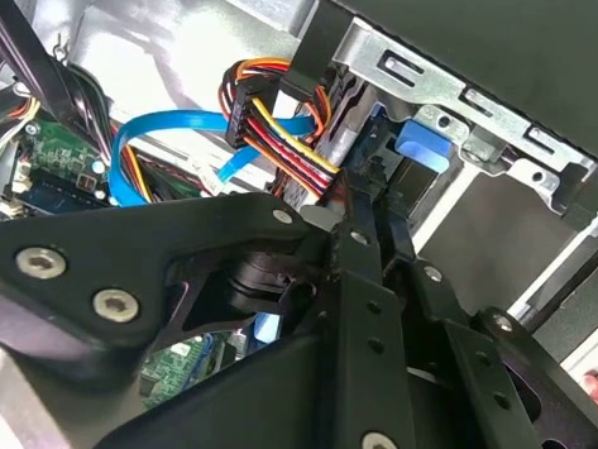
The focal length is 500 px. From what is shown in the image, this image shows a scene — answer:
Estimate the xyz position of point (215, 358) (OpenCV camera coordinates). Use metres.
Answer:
(-0.058, 0.094, 0.352)

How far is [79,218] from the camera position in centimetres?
8.6

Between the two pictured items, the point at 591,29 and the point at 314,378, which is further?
the point at 591,29

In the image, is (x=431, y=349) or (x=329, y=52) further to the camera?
(x=329, y=52)

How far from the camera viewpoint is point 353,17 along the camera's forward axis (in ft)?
0.407

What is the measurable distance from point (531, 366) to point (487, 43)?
78 millimetres

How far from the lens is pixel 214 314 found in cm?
10.8

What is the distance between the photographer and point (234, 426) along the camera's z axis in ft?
0.222

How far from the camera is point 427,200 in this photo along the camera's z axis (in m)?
0.166

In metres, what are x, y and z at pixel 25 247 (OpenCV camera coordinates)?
(-0.040, 0.003, 0.076)

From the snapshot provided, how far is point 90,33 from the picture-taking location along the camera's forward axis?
297 millimetres

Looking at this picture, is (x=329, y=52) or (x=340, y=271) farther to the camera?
(x=329, y=52)

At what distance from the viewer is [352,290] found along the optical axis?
94mm

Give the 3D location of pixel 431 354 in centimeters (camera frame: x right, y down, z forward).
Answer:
(2.8, 2.8, 10.5)

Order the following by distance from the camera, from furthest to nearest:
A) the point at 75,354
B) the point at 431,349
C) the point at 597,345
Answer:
the point at 597,345
the point at 431,349
the point at 75,354

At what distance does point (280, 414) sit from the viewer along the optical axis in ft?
0.238

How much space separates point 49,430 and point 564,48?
0.436ft

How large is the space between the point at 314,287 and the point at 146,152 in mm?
239

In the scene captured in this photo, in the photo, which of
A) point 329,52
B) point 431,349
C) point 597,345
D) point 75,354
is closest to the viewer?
point 75,354

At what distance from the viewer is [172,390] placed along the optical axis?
415mm

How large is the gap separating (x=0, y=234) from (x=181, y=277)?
30mm

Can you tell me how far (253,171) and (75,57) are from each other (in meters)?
0.123

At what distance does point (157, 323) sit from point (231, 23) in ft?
0.823
